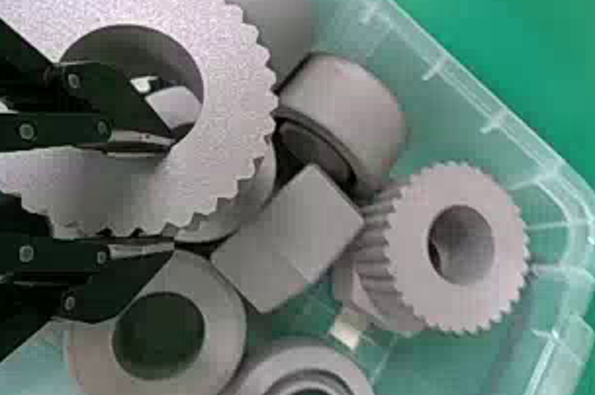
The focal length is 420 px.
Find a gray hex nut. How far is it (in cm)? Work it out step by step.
Position in the image: (274, 259)
Opposite edges: (239, 291), (341, 194)
Apparent span = sqrt((341 - 239)^2 + (291 - 194)^2) = 141 px
Physical span: about 8.6 cm
Distance = focal length * physical span / apparent span = 420 * 8.6 / 141 = 25.6 cm
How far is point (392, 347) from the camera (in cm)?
34.3
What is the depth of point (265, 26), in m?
0.218
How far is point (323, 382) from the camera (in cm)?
27.1
